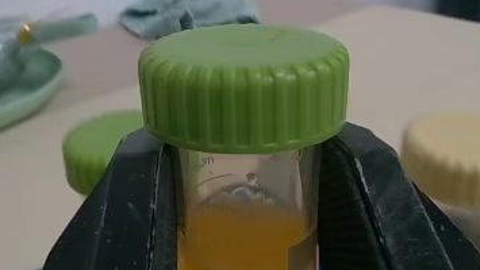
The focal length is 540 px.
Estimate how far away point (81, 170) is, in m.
0.137
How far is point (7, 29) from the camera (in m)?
0.466
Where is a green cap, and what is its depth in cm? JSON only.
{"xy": [241, 87], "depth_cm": 7.2}
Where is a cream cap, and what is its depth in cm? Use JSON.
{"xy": [472, 159], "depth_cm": 12.6}
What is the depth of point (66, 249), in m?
0.069
